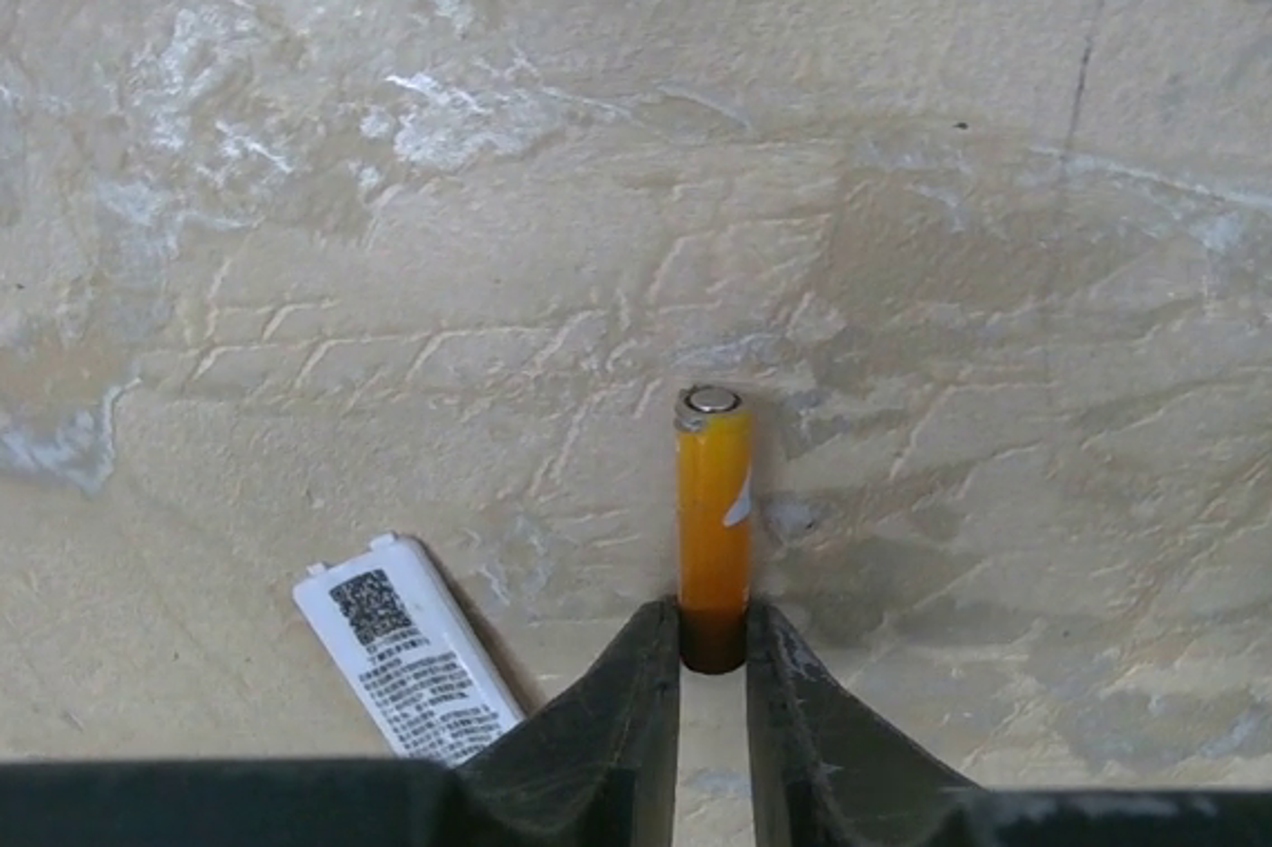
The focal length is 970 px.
What depth does the camera see the small labelled white cover at? Tell me briefly.
About 15.1 centimetres from the camera.
I'd like to know the width of the battery @ (709, 410). Tell me briefly.
Approximately 1.0 centimetres.
